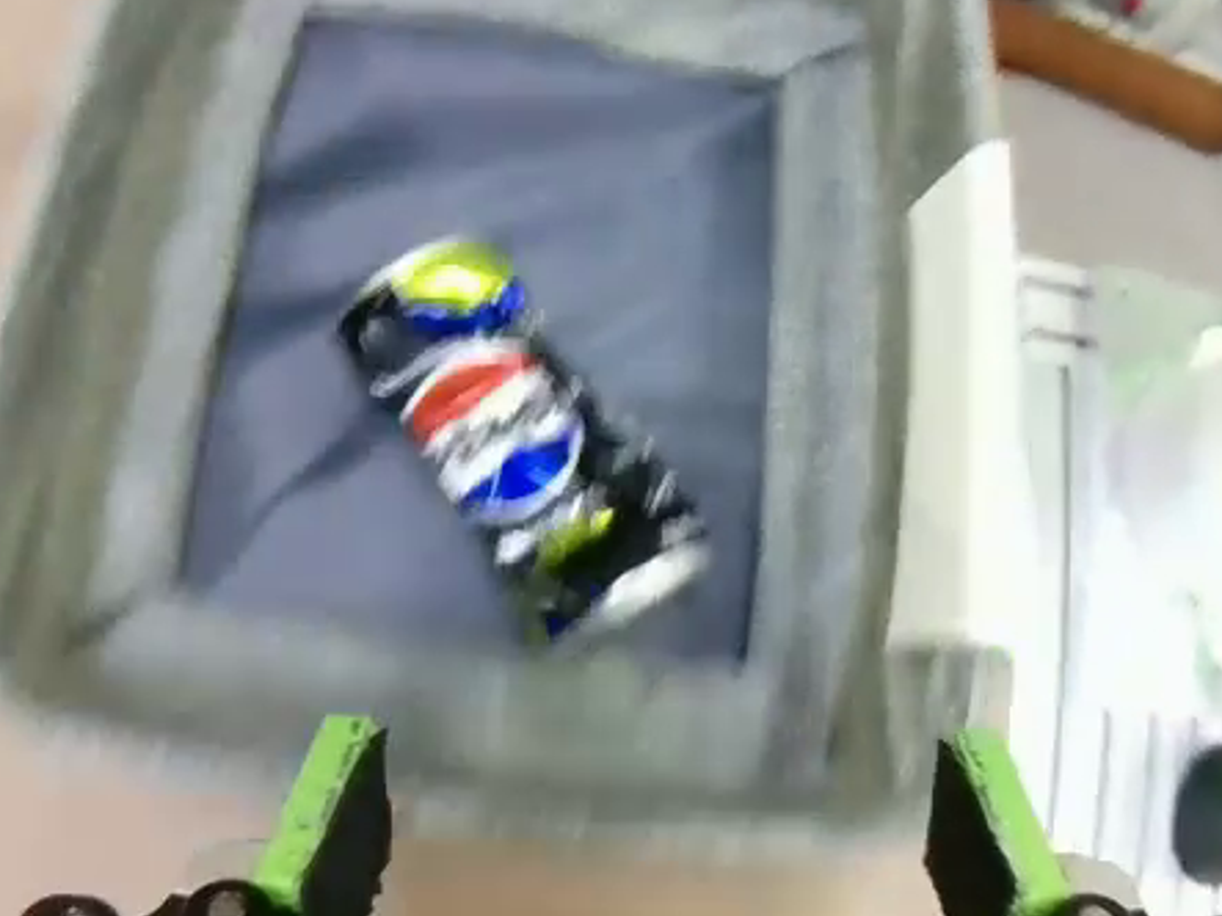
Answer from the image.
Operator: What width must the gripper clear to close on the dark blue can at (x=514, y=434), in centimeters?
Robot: 4.7 cm, roughly.
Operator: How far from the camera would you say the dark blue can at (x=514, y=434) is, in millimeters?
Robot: Around 249 mm.
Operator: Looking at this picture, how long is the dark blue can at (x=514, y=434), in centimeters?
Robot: Estimated 10.8 cm.
